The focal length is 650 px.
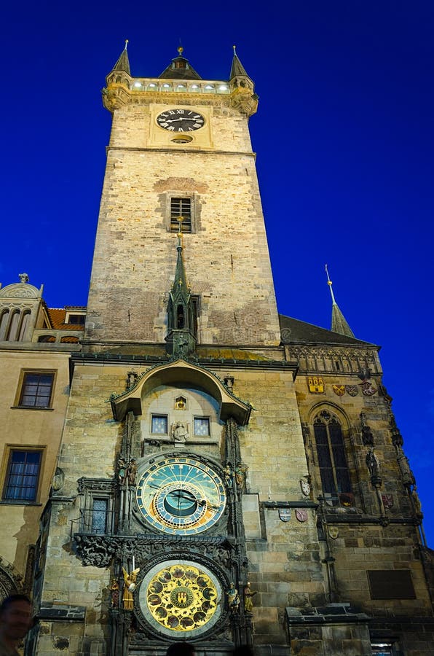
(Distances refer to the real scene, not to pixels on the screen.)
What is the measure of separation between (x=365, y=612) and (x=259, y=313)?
874 cm

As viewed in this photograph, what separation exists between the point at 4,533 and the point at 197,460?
5.44 metres

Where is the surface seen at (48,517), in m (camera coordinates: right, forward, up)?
(-3.70, 14.17, -4.14)

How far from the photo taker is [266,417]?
1628 cm

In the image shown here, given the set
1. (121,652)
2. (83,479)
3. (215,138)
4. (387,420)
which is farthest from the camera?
(215,138)

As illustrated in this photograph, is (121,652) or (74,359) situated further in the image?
(74,359)

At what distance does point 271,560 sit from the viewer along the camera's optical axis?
13664 mm

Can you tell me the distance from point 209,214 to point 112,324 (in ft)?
19.2

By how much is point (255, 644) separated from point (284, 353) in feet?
27.7

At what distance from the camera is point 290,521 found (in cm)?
1426

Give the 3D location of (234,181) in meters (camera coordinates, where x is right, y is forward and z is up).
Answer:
(0.63, 23.77, 5.39)

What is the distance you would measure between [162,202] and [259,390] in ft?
29.0

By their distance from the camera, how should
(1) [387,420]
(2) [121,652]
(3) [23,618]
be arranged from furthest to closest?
(1) [387,420] > (2) [121,652] > (3) [23,618]

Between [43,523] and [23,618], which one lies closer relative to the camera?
[23,618]

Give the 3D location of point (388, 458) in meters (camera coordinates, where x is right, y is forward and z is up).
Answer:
(4.71, 17.75, -3.59)

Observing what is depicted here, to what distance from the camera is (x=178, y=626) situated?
12.7 meters

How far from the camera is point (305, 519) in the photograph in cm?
1429

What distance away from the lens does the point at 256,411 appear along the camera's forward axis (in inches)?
645

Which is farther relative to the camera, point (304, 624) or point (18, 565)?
point (18, 565)

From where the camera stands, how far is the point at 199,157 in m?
24.6

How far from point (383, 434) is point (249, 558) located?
6.39 meters

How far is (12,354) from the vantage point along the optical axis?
1988 centimetres

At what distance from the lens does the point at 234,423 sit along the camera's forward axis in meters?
15.8
